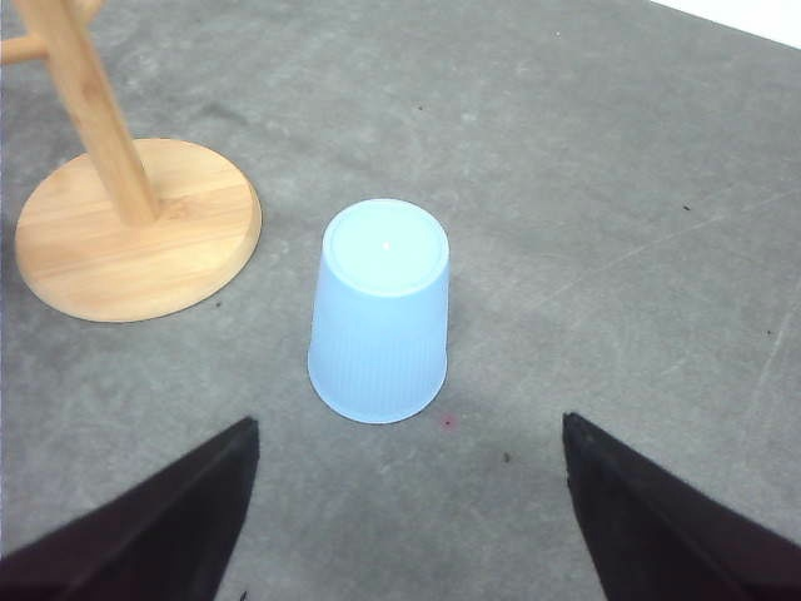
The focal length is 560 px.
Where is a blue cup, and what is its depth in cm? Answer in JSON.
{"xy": [379, 324], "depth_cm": 25.3}
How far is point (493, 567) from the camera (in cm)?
28.2
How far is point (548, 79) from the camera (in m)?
0.512
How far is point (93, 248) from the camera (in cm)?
35.3
